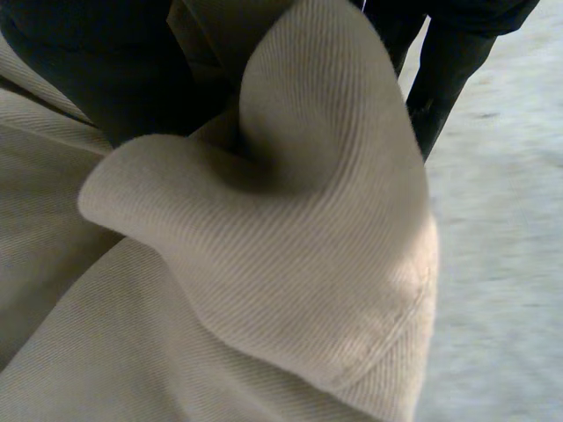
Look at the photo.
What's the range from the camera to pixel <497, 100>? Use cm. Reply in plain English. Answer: It's about 54.7cm away.
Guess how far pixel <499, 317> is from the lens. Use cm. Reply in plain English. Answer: I'd estimate 47.2cm.
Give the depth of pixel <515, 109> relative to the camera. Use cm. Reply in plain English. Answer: 53.6cm from the camera.
